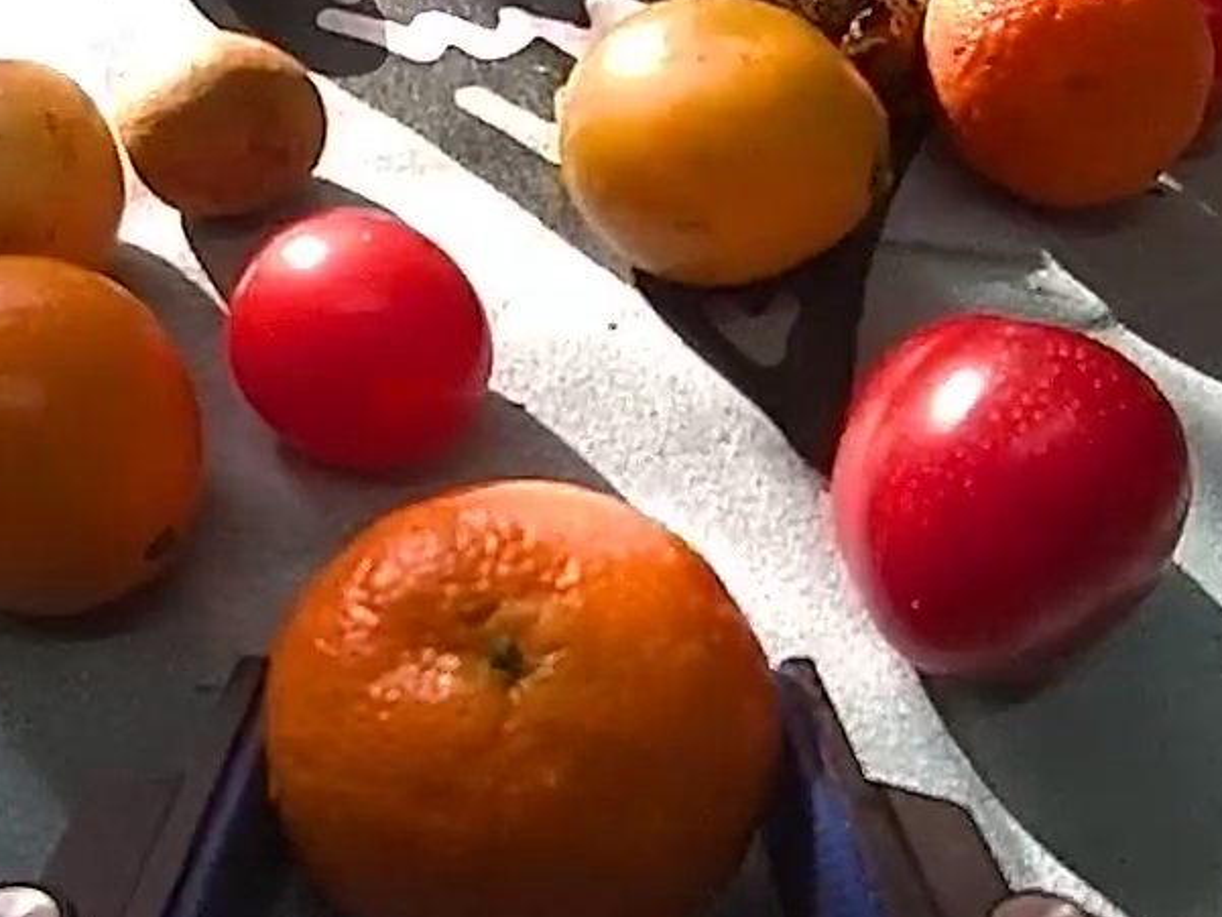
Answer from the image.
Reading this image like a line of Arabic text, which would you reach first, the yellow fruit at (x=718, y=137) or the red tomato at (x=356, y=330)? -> The yellow fruit
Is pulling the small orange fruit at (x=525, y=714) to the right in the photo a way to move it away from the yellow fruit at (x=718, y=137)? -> No
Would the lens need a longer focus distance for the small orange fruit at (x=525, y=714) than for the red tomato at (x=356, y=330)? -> No
